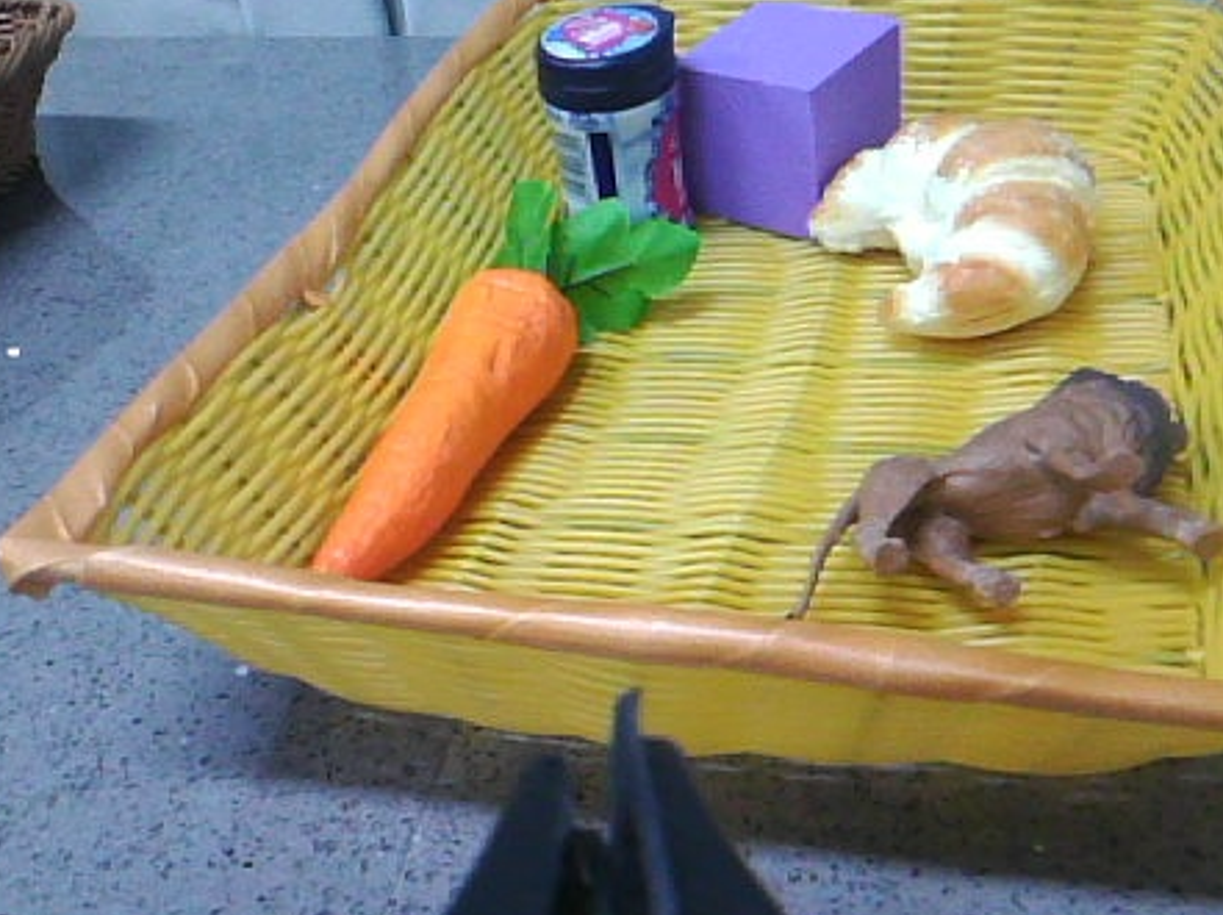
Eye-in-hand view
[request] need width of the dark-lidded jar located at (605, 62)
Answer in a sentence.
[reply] In reality, the dark-lidded jar located at (605, 62) is 42mm wide.
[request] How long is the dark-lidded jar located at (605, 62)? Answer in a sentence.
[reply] Measured along its longest side, the dark-lidded jar located at (605, 62) is about 63mm.
